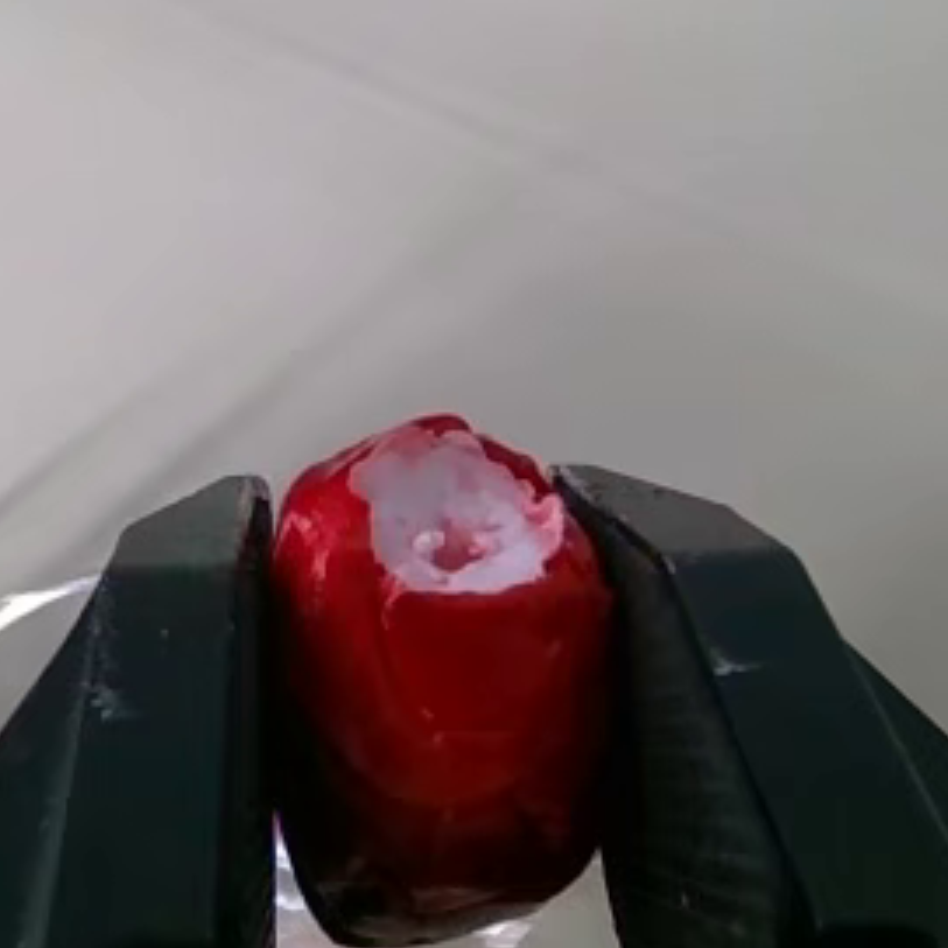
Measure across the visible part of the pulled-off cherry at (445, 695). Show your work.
Actual size ≈ 3.1 cm
Opposite edges: (436, 418), (453, 935)
Apparent size = sqrt((453 - 436)^2 + (935 - 418)^2) = 517 px
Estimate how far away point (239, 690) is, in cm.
6.8
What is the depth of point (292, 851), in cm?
8.3
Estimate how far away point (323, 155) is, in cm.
45.5
